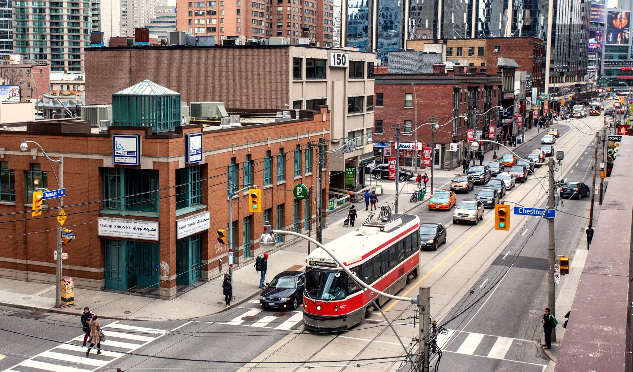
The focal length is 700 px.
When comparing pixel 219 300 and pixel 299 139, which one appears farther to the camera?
pixel 299 139

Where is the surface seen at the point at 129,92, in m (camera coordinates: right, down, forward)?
(-9.25, -4.61, 34.47)

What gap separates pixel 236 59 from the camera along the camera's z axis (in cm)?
5288

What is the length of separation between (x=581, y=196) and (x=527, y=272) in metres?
27.8

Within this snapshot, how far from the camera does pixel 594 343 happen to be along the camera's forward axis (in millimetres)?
10391

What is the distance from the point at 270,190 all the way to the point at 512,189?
32.4 metres

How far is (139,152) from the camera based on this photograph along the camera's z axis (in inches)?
1268

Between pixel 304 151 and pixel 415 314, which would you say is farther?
pixel 304 151

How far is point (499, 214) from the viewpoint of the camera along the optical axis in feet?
94.7

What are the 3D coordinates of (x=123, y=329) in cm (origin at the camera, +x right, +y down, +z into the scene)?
(-795, 591, 2870)

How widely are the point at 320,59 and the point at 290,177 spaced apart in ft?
50.4

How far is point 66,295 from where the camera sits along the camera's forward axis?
31.3 m

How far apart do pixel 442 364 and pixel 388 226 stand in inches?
344

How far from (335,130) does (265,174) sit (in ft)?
62.1

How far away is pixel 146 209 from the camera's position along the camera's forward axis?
111 feet

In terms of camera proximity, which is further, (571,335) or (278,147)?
(278,147)

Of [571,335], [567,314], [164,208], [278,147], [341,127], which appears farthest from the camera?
[341,127]

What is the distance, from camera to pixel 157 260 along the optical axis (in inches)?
1340

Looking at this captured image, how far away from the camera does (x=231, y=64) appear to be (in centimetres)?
5306

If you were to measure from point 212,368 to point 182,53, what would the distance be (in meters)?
34.9

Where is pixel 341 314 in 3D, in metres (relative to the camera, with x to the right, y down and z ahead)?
(0.97, 4.99, 27.11)

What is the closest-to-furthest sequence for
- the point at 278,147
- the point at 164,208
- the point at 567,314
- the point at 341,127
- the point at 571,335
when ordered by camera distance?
the point at 571,335
the point at 567,314
the point at 164,208
the point at 278,147
the point at 341,127

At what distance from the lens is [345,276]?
27.0 metres
